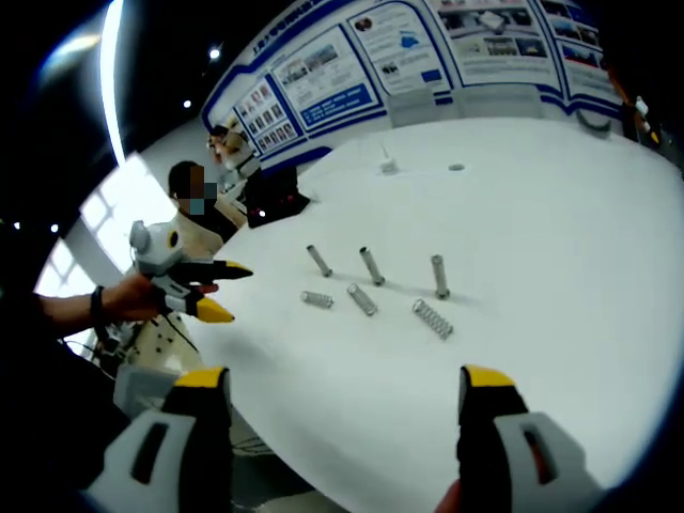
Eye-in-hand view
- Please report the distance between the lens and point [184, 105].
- 8.0 ft.
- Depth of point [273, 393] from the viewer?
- 0.7 ft.
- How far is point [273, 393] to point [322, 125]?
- 9.3 ft.
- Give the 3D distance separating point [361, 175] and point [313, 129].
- 7.9 ft.
